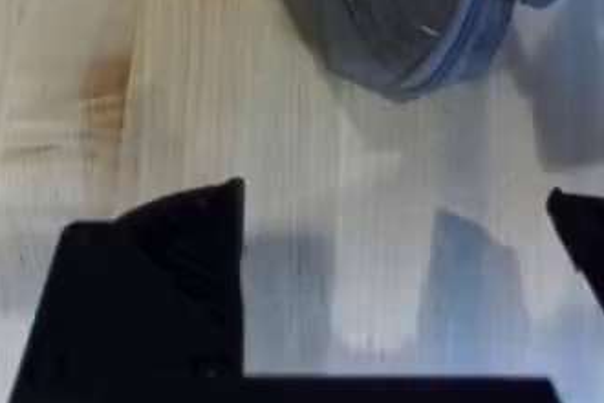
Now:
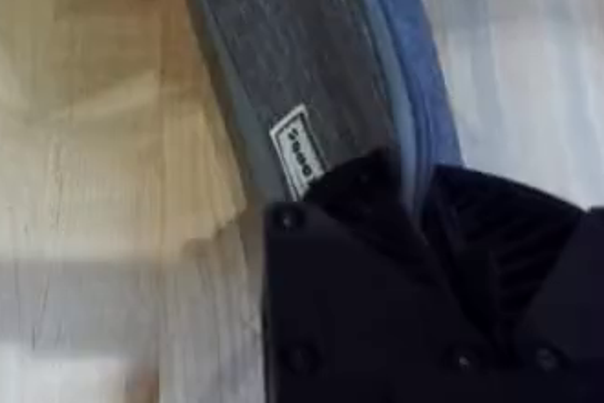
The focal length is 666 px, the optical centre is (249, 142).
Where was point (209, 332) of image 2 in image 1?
[180, 36]
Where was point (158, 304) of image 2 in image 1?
[135, 5]
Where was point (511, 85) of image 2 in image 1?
out of view
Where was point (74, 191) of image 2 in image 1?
out of view
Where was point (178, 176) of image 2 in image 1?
out of view
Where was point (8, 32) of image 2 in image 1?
out of view
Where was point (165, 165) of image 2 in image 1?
out of view
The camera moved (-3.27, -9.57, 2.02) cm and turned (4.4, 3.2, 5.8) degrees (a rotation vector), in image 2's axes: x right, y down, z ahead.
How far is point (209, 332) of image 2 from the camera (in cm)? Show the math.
In image 1: (180, 36)
Lens distortion: small
Corrected for the turn = (180, 36) rotated by (-4.4, -3.2, -5.8) degrees = (135, 97)
Shift in y = 97 - 332 = -235 px
Pixels from centre = 97 - 142 = -45 px
Depth = (focal length * move down - pixels from centre * move ahead) / shift = (666 * (-9.57) - (-45) * 2.02) / (-235) = (-6373.62 - (-90.9)) / (-235) = -6282.72 / (-235) = 26.7 cm
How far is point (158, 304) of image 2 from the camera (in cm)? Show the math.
In image 1: (135, 5)
Lens distortion: small
Corrected for the turn = (135, 5) rotated by (-4.4, -3.2, -5.8) degrees = (87, 70)
Shift in y = 70 - 304 = -234 px
Pixels from centre = 70 - 142 = -72 px
Depth = (focal length * move down - pixels from centre * move ahead) / shift = (666 * (-9.57) - (-72) * 2.02) / (-234) = (-6373.62 - (-145.44)) / (-234) = -6228.18 / (-234) = 26.6 cm
